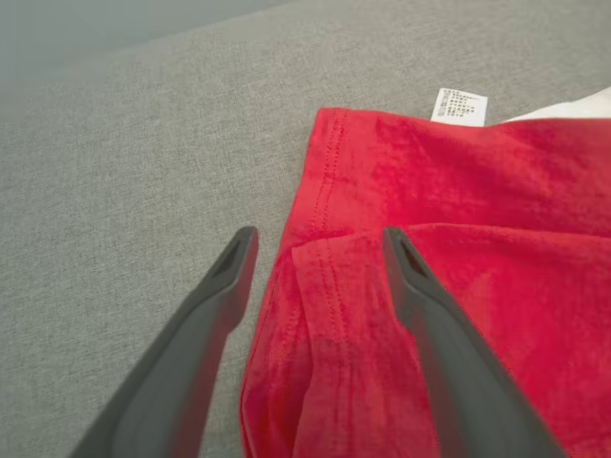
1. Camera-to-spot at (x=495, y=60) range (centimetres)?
Maybe 20.1 centimetres.
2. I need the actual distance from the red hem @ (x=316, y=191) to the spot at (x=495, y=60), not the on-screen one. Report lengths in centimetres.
Around 16.1 centimetres, point to point.
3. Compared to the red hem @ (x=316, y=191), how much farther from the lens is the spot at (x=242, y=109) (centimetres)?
It's 4.1 centimetres farther away.
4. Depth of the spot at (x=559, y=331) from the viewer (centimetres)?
12.8 centimetres or so.
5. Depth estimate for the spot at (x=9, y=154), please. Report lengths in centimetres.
Looks like 20.8 centimetres.
